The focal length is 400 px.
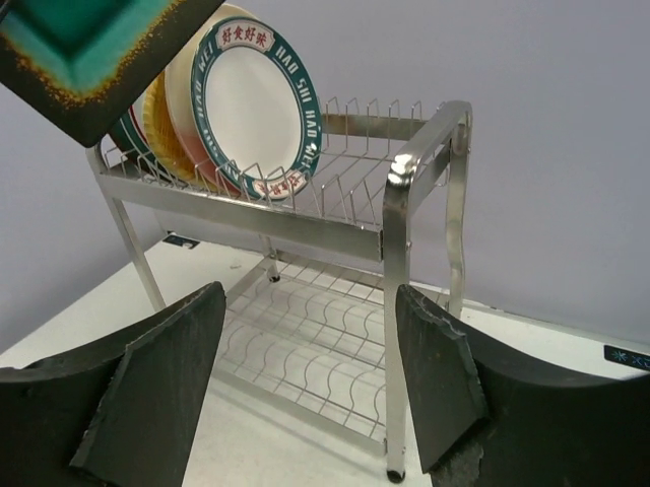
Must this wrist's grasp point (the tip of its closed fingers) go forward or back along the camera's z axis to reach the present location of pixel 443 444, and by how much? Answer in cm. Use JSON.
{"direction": "back", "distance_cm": 5.9}

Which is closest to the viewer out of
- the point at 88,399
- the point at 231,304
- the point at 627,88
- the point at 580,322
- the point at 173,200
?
the point at 88,399

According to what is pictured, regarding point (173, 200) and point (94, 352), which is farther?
point (173, 200)

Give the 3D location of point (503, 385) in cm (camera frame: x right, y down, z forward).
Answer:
(2.8, 2.1, 6.1)

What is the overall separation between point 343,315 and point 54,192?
66.0 centimetres

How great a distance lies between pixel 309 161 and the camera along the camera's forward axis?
20.08 inches

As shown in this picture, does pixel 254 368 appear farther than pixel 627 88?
Yes

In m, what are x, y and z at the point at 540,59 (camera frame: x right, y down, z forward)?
(0.273, -0.242, 0.499)

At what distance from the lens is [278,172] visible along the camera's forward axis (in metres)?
0.481

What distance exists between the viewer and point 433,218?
27.35 inches

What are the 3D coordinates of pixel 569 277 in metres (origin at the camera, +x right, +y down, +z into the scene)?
(0.393, 0.045, 0.635)

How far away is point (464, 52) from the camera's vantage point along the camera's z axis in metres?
0.535

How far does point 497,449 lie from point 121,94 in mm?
328

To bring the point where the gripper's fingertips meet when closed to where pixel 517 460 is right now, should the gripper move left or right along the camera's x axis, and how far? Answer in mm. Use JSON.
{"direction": "right", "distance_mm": 36}

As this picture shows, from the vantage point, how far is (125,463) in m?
0.079

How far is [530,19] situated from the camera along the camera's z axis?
1.584ft

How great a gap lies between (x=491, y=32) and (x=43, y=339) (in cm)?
94.2

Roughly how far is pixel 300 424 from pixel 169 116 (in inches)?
17.51

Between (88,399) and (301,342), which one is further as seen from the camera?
(301,342)

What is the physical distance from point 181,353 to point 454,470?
0.238 feet

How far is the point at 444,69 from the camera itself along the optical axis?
557mm

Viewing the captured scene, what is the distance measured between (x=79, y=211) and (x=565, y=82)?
0.949m

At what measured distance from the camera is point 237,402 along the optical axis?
24.33 inches

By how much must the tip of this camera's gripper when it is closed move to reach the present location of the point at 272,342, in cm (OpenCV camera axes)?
(-8.7, 14.9, 55.9)

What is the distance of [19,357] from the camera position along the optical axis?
29.38 inches

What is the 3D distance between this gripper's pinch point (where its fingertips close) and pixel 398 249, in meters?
0.168

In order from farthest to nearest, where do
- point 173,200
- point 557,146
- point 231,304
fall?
point 231,304
point 557,146
point 173,200
